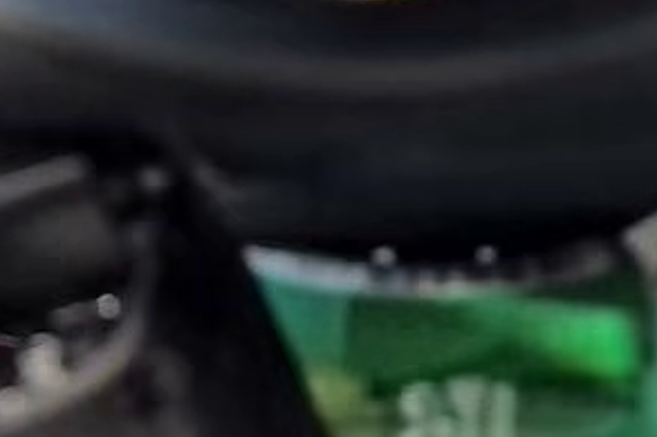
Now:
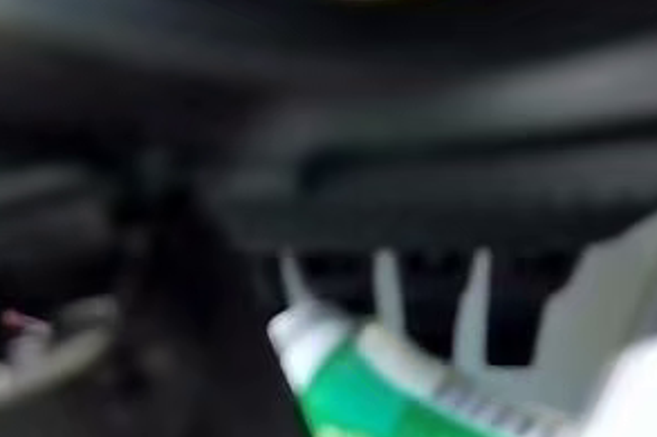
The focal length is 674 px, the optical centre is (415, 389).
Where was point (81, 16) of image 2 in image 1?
on the gripper
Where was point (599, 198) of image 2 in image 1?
on the gripper
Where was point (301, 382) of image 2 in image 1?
hidden
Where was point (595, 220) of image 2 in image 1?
on the gripper
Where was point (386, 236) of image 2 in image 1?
on the gripper
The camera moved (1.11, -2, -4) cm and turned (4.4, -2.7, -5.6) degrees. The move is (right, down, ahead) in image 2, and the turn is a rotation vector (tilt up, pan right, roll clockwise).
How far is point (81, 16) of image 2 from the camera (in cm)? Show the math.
Same point in image 1: it moves with the camera, so can't triangulate
Depth by eye ≈ 4.4 cm
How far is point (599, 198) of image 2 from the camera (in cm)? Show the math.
Same point in image 1: it moves with the camera, so can't triangulate
Depth by eye ≈ 6.0 cm
